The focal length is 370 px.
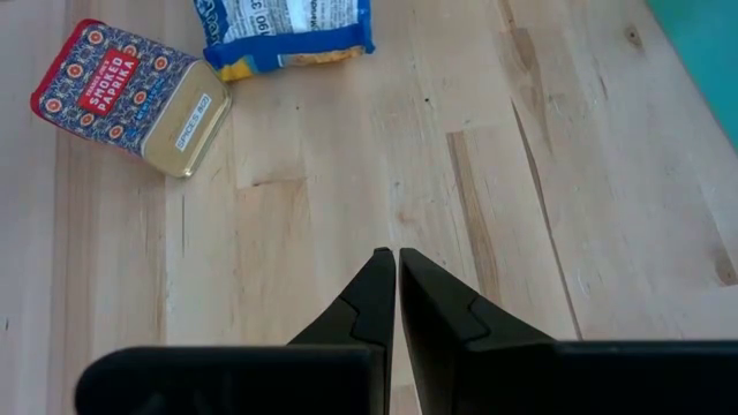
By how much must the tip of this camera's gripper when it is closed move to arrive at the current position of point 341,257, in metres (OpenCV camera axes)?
(-0.025, 0.012, 0.105)

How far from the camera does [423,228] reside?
8.42 inches

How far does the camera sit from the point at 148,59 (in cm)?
20.7

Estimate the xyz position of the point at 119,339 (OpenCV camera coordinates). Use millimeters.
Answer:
(-142, 77, 213)

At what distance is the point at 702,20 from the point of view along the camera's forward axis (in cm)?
20.5

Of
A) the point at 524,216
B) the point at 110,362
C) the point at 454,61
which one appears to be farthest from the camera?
the point at 454,61

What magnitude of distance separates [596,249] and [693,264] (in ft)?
0.160

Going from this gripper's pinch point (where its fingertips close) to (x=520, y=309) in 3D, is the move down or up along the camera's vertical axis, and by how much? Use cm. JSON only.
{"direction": "down", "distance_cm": 3.7}

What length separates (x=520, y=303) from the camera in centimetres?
19.9

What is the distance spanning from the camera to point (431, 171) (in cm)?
22.2

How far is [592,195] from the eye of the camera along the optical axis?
210 millimetres

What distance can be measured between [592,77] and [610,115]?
27 mm

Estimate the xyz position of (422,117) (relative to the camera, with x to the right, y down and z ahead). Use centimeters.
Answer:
(3.4, -5.4, 23.1)

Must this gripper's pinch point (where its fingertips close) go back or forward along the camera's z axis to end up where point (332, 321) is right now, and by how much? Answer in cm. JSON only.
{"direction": "back", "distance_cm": 4.3}

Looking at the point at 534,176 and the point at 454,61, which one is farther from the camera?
the point at 454,61

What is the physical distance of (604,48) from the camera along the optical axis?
23.2 centimetres

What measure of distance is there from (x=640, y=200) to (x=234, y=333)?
0.238 m

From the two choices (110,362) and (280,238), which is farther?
(280,238)

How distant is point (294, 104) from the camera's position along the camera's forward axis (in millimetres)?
241

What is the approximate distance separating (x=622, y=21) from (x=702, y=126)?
0.081 meters

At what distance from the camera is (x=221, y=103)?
244 mm

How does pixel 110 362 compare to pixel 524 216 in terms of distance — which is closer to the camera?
pixel 110 362

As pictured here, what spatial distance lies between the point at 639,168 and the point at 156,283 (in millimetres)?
287

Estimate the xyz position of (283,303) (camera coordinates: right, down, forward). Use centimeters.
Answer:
(-4.7, 5.6, 21.0)

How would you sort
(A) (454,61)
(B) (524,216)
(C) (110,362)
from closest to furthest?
(C) (110,362) < (B) (524,216) < (A) (454,61)

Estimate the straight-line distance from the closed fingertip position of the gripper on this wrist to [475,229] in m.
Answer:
0.114

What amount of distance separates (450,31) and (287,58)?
0.351 feet
